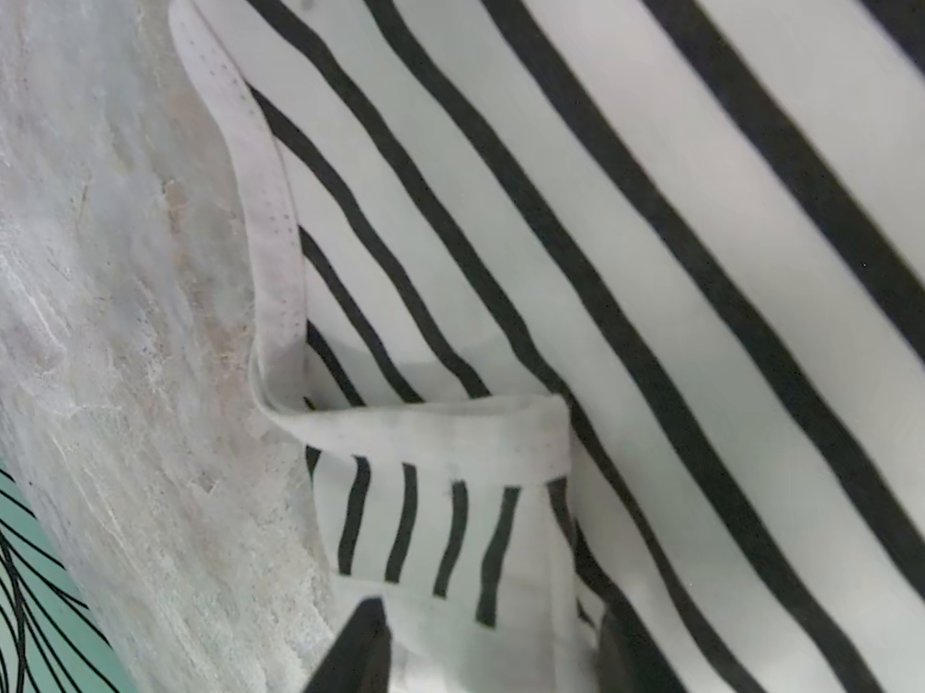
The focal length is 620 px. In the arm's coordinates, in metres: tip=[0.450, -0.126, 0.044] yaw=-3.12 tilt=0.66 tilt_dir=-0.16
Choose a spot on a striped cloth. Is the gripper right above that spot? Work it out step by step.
Striped cloth: pixel (791, 76)
Going straight down, the gripper lands at: (593, 502)
Gap right in the image ~ 0.025 m
Gap up in the image ~ 0.073 m
Image right, in the arm's axes = (cos(yaw), sin(yaw)) = (cos(-3.12), sin(-3.12)) = (-1.000, -0.022)
Image up, in the arm's axes = (-sin(yaw), cos(yaw)) = (0.022, -1.000)
Move = gap right * image right + gap up * image up = 0.025 * (-1.000, -0.022) + 0.073 * (0.022, -1.000) = (-0.023, -0.074) m
New position = tip + move = (0.450, -0.126) + (-0.023, -0.074) = (0.427, -0.200) m
Distance to move = sqrt((-0.023)**2 + (-0.074)**2) = 0.077 m
Lined up (within 0.02 m)? 0.077 >= 0.02, so no
